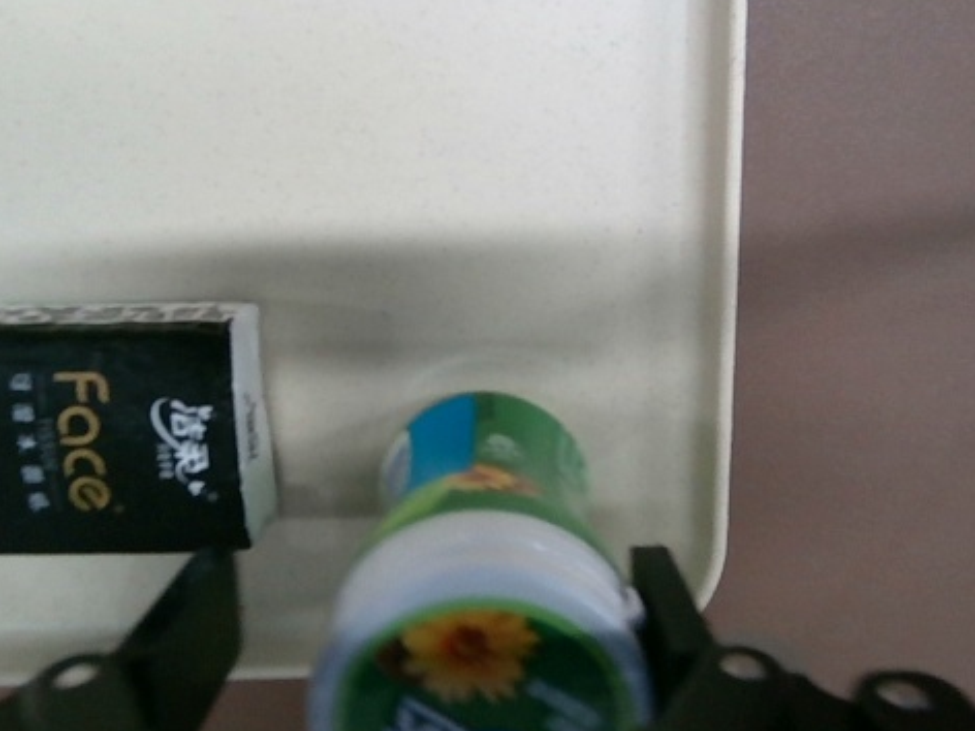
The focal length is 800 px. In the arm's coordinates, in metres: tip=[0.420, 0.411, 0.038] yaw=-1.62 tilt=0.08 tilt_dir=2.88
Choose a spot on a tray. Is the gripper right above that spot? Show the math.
Tray: pixel (379, 69)
Spot straight below the gripper: (440, 565)
Gap right in the picture ~ -0.014 m
Gap up in the picture ~ 0.097 m
Picture right, in the arm's axes = (cos(yaw), sin(yaw)) = (cos(-1.62), sin(-1.62)) = (-0.049, -0.999)
Picture up, in the arm's axes = (-sin(yaw), cos(yaw)) = (0.999, -0.049)
Move = gap right * picture right + gap up * picture up = -0.014 * (-0.049, -0.999) + 0.097 * (0.999, -0.049) = (0.098, 0.009) m
Target = tip + move = (0.420, 0.411) + (0.098, 0.009) = (0.518, 0.420) m
Distance to move = sqrt(0.098**2 + 0.009**2) = 0.098 m
Lined up (within 0.02 m)? 0.098 >= 0.02, so no
